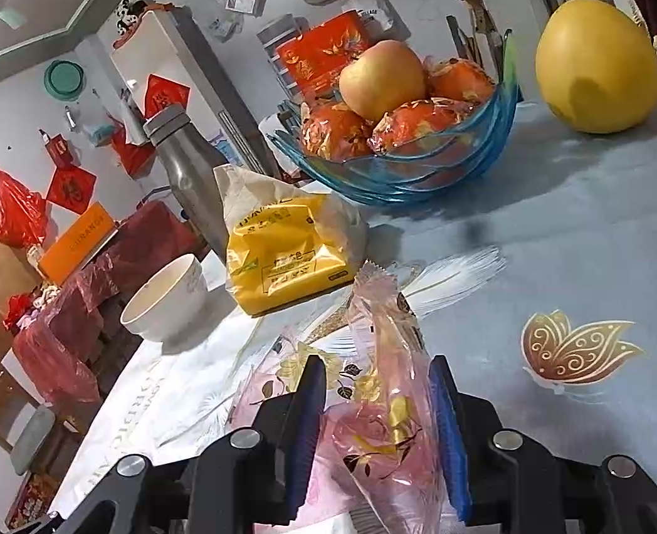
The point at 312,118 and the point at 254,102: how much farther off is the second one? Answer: Approximately 2.01m.
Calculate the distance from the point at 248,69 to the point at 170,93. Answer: Estimated: 0.52m.
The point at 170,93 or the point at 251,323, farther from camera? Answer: The point at 170,93 is more distant.
